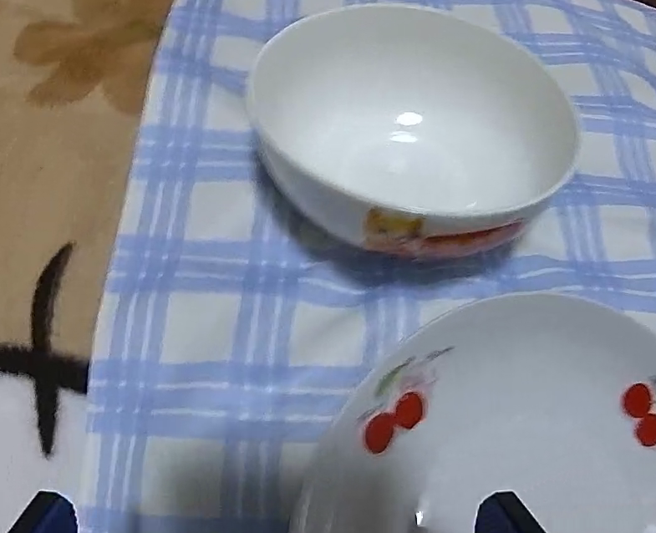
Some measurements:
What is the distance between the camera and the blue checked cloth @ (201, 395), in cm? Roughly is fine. It's roughly 18 cm from the lens.
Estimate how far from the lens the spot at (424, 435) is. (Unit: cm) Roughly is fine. 18 cm or so.
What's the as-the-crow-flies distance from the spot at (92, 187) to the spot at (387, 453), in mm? They're about 182 mm apart.
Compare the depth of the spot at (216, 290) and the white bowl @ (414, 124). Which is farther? The white bowl @ (414, 124) is further away.
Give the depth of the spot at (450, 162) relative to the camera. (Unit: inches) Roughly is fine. Around 9 in.
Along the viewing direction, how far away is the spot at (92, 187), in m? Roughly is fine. Maybe 0.23 m.
